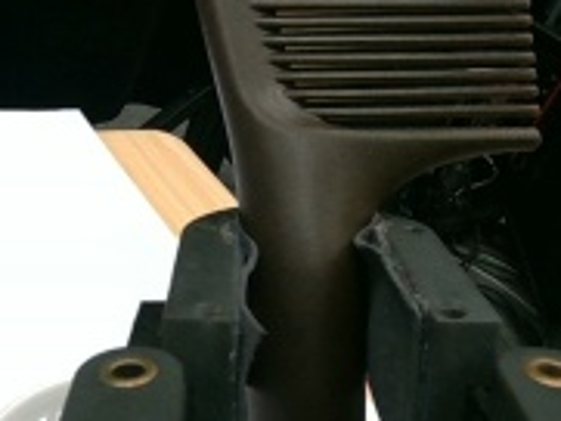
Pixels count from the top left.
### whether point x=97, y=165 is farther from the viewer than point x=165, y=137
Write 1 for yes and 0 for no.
0

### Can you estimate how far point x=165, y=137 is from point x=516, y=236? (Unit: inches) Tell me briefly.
About 56.4 in apart.

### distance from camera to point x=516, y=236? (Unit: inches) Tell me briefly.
About 71.1 in from the camera.

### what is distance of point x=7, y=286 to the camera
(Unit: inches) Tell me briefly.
Roughly 14.0 in from the viewpoint.

